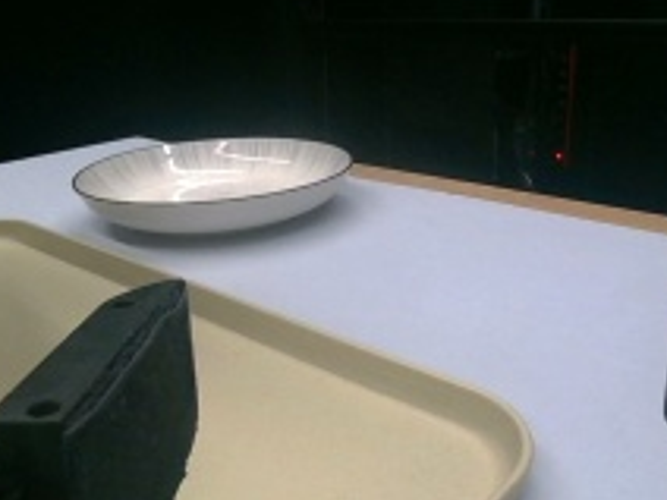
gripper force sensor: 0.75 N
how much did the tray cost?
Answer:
can't tell from the photo
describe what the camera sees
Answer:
A shallow white dish with a dark rim sits on a white tabletop behind a beige tray, with a dark gripper finger at lower left and a dark background.
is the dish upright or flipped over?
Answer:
upright
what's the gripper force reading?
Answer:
0.75 N
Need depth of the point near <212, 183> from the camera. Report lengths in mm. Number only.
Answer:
516
